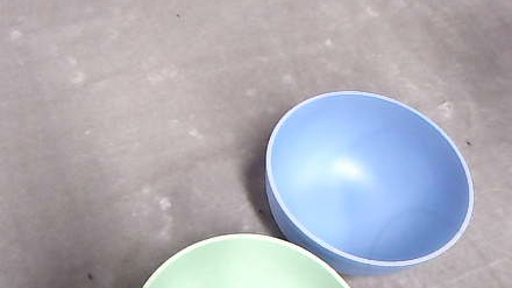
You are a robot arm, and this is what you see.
### Is the blue bowl at (371, 189) under 3 in wide?
No

### To be centred horizontally in the shot, must the blue bowl at (371, 189) move to the right or to the left?
Left

